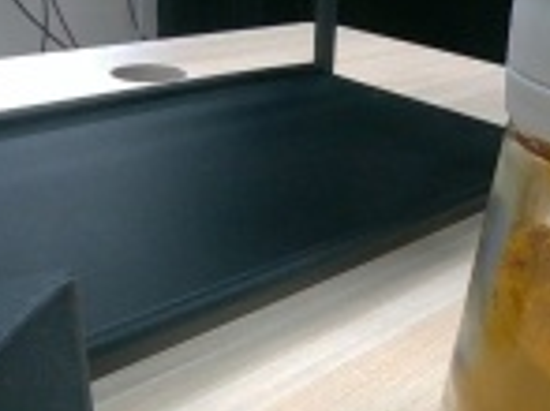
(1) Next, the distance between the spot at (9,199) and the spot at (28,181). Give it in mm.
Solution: About 19 millimeters
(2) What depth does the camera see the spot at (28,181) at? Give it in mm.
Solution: About 377 millimeters
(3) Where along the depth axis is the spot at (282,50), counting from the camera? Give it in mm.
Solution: About 666 millimeters
